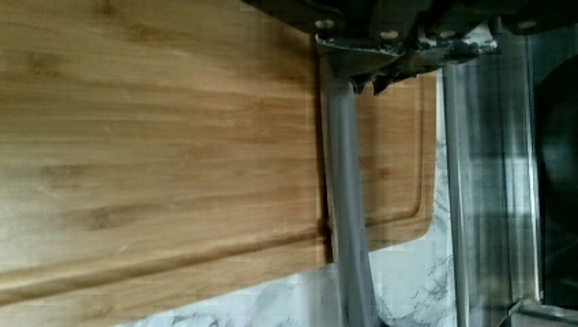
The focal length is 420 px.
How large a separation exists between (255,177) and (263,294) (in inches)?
2.54

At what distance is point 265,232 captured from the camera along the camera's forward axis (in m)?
0.19

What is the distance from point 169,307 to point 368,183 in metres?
0.13

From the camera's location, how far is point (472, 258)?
33.2 cm

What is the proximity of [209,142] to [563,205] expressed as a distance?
285mm

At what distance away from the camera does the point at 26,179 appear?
0.433 ft

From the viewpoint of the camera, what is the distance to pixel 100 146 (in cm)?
14.6

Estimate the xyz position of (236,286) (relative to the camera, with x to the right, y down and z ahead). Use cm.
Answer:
(-2.5, 5.4, 18.0)

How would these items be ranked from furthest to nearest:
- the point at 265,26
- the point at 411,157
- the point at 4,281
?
1. the point at 411,157
2. the point at 265,26
3. the point at 4,281

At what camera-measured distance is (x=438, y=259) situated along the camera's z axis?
0.32 m

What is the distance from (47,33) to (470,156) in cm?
29.8

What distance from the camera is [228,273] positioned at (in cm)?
17.7

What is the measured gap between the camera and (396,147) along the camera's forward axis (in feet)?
0.85

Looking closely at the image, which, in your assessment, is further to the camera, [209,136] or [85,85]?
[209,136]

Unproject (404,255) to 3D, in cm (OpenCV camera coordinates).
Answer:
(7.6, 6.7, 29.3)

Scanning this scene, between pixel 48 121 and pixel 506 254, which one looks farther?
pixel 506 254

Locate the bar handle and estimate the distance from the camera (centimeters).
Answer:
[344,177], 20.4 centimeters

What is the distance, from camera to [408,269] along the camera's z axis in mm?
296
